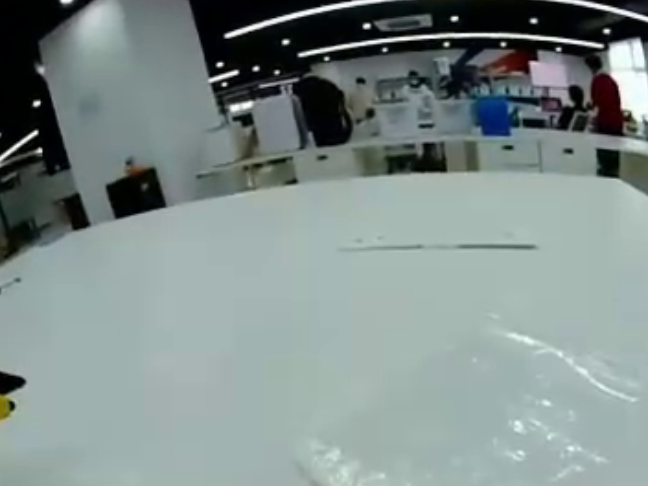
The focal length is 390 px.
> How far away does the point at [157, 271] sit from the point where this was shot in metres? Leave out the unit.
0.65
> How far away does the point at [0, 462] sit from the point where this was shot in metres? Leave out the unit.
0.22
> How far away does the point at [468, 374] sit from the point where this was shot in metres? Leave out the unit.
0.28
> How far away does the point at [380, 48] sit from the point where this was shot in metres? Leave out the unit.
6.04
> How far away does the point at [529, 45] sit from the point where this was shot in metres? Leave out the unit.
5.33
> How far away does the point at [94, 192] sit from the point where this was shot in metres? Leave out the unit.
2.57
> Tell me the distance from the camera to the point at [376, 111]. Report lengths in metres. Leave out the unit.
2.34
